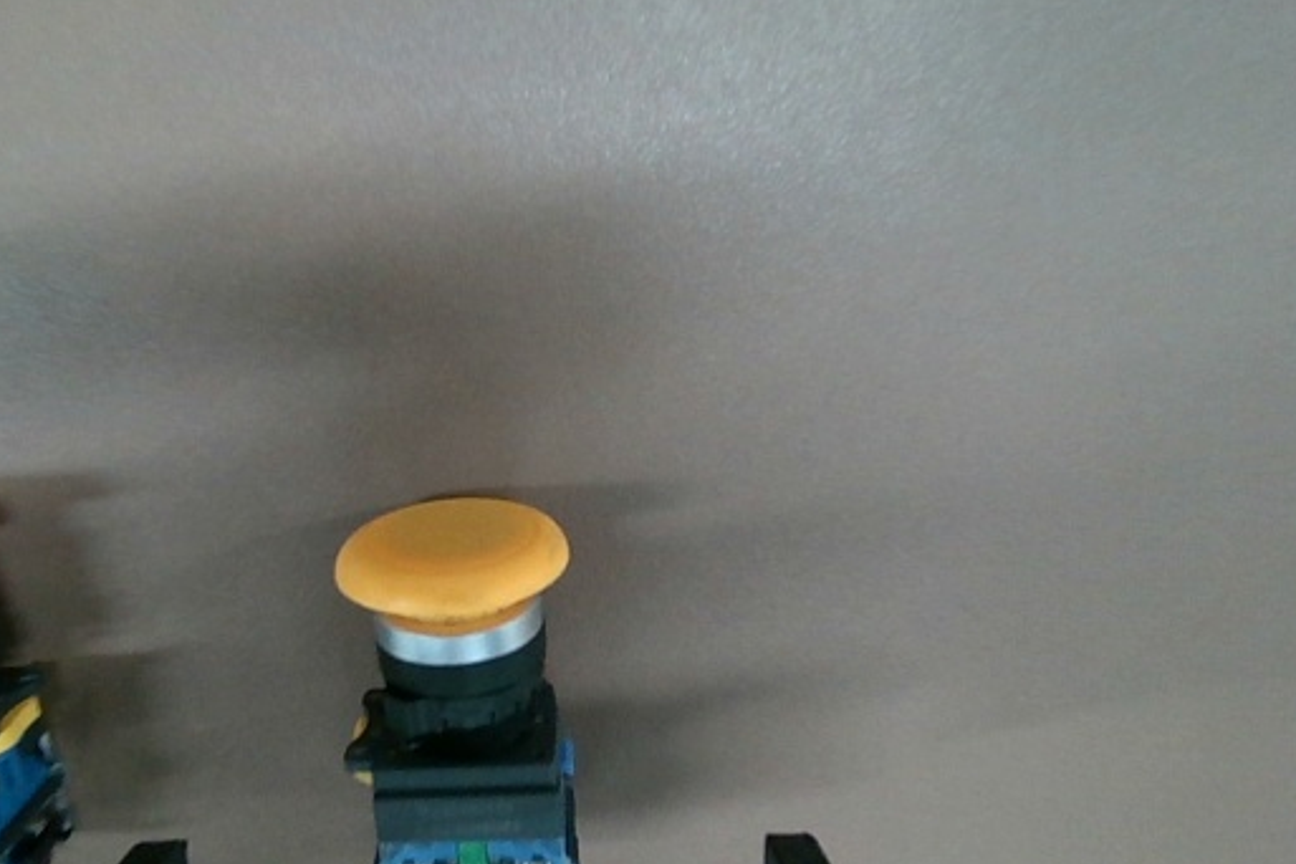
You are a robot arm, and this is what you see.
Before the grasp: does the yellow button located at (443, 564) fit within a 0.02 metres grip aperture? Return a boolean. False
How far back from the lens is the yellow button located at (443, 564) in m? 0.162
